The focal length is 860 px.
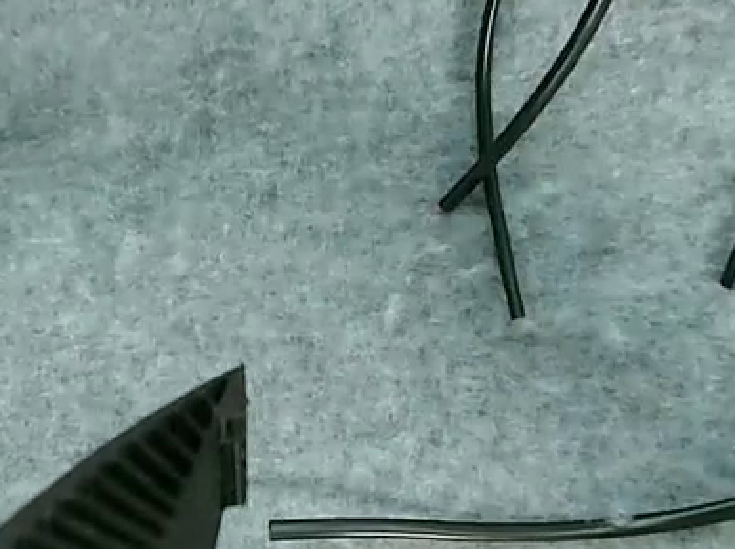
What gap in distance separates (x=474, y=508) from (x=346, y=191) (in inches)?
3.67

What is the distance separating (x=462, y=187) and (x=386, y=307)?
0.038 m

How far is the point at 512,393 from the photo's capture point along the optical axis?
9.27 inches

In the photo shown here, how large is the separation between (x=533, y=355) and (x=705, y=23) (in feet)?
0.303

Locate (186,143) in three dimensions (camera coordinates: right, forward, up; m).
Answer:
(-0.049, 0.231, 0.036)

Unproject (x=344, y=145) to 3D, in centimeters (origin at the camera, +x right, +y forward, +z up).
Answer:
(-0.6, 22.9, 3.4)

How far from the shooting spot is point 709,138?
0.225 m

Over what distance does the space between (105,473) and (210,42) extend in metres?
0.152

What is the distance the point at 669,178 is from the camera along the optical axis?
22.6cm

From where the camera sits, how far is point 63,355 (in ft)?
0.788

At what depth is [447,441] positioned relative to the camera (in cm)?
23.8

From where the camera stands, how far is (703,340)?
23.1 centimetres

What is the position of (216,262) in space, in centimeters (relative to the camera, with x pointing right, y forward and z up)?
(-4.1, 23.4, 0.3)

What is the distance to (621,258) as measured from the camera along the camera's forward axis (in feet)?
0.752

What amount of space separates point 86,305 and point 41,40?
7.4 cm

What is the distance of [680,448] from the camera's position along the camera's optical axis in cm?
23.5

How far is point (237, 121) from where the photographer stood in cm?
22.9

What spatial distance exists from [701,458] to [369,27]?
142mm
